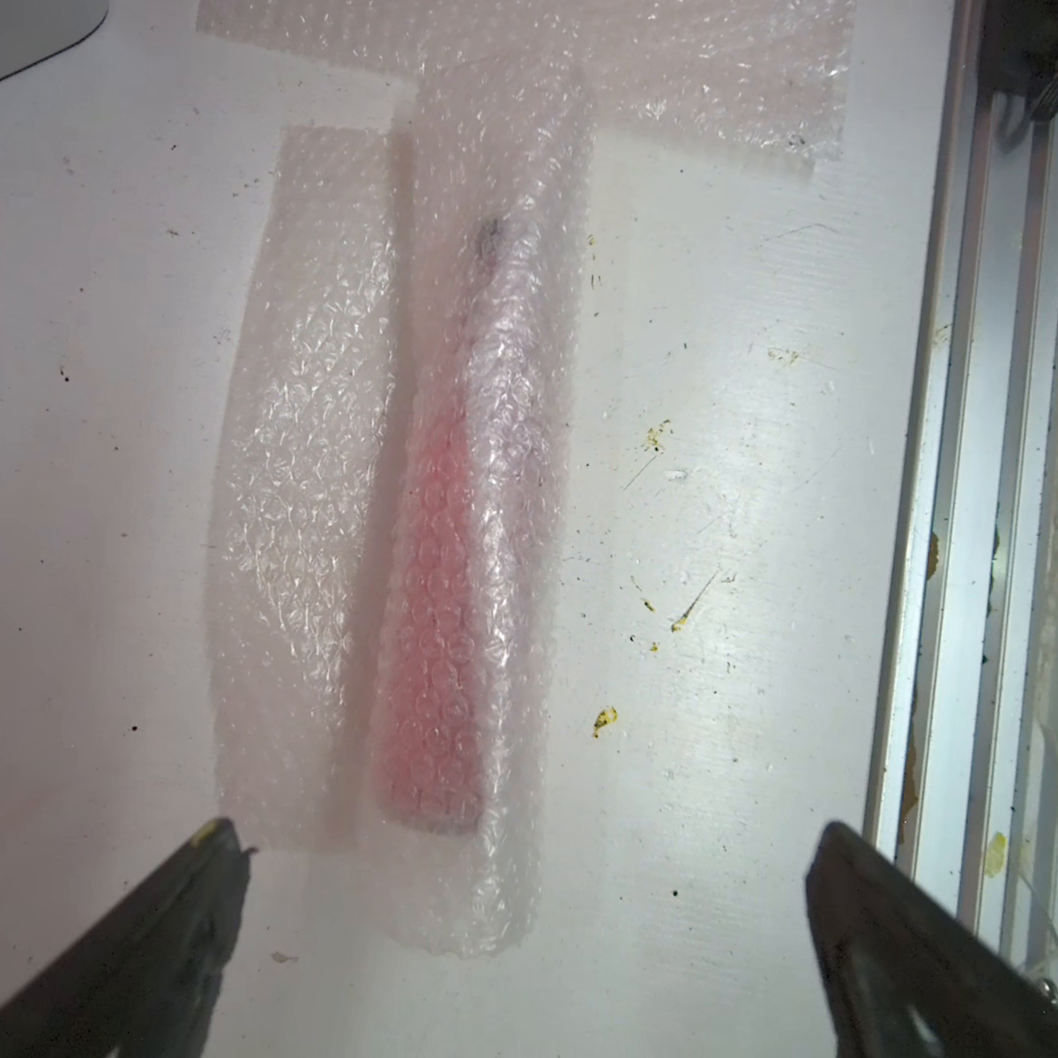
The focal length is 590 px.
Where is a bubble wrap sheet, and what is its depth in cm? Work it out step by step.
Position in the image: (299, 567)
Opposite edges: (282, 847), (322, 129)
Apparent size = sqrt((322 - 282)**2 + (847 - 129)**2) = 719 px
Real size ~ 29.6 cm
Distance = focal length * real size / apparent size = 590 * 29.6 / 719 = 24.3 cm
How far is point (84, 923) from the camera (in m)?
0.240
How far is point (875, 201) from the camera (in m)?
0.279
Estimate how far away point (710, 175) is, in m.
0.277
